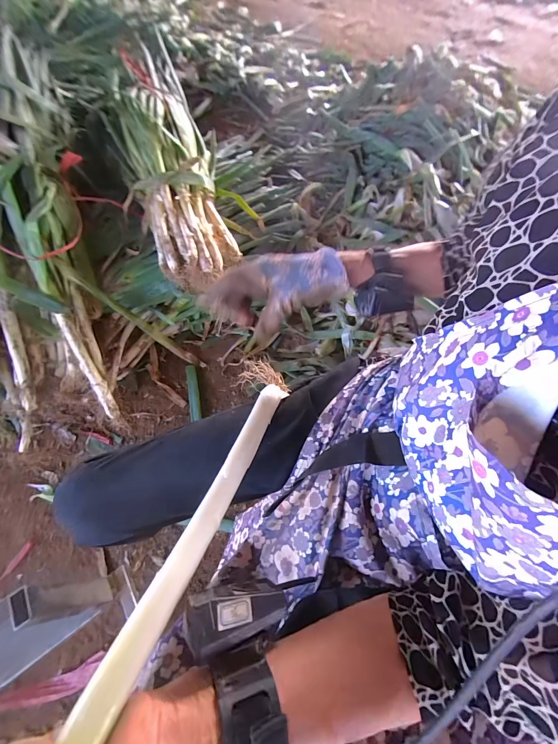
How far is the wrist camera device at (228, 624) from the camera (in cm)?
21.4
